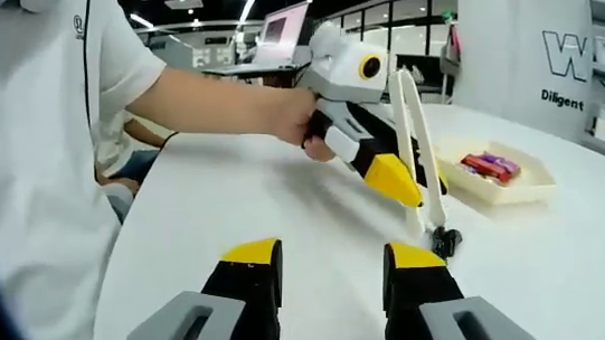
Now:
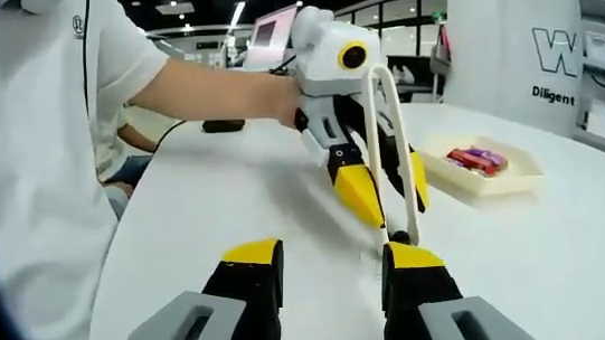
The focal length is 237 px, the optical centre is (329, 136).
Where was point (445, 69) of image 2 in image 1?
[455, 70]
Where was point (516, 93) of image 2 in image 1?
[525, 96]
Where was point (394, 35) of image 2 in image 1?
[403, 34]
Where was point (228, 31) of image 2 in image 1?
[237, 27]
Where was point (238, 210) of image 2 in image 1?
[247, 215]
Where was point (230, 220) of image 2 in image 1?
[239, 226]
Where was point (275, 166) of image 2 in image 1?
[285, 167]
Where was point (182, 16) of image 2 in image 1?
[191, 11]
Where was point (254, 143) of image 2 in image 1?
[263, 142]
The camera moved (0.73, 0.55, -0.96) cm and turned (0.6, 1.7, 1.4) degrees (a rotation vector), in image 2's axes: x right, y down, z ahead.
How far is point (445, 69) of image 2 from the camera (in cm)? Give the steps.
Match in image 1: (455, 70)
Lens distortion: too large to triangulate
Depth ≈ 239.2 cm
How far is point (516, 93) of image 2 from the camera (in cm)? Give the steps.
Match in image 1: (525, 96)
Lens distortion: too large to triangulate
Depth ≈ 182.2 cm
